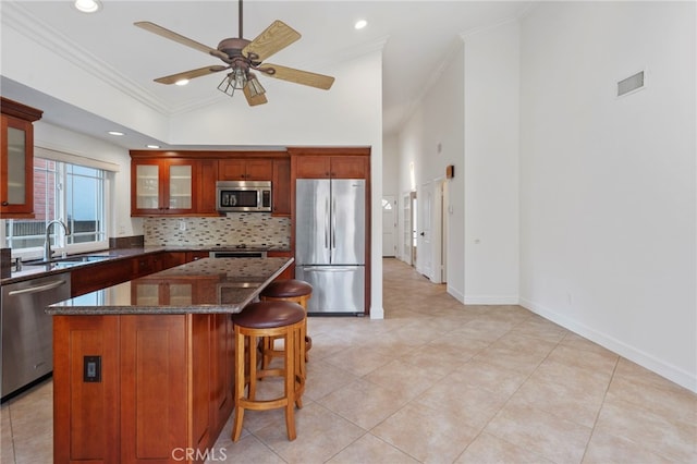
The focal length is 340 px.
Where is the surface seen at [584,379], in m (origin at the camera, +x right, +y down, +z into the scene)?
(1.94, 1.21, 2.79)

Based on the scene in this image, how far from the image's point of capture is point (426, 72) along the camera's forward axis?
21.0 ft

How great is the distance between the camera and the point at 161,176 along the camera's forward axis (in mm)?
4977

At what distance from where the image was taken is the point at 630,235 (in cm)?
318

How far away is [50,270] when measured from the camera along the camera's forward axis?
279 centimetres

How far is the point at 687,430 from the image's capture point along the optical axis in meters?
2.12

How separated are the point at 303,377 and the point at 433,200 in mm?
5157

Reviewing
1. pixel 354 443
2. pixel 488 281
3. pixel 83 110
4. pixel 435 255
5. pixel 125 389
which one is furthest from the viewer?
pixel 435 255

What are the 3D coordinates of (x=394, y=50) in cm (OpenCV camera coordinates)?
(73, -284, 533)

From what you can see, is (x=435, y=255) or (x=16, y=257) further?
(x=435, y=255)

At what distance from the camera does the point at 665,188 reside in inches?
112

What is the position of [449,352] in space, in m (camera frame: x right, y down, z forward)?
(1.00, 1.20, 3.38)

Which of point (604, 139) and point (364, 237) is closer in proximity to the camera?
point (604, 139)

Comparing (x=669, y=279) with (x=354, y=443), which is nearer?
(x=354, y=443)

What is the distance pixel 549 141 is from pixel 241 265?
407cm

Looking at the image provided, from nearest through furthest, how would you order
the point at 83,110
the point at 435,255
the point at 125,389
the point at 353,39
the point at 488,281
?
the point at 125,389
the point at 83,110
the point at 353,39
the point at 488,281
the point at 435,255

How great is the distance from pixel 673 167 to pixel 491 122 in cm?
263

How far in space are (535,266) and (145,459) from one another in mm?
4763

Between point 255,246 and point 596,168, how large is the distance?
4.38 meters

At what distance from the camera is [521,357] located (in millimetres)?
3242

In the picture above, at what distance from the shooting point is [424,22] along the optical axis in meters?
4.57

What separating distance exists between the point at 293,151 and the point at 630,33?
3735 mm

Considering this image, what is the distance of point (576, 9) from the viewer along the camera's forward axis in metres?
3.88
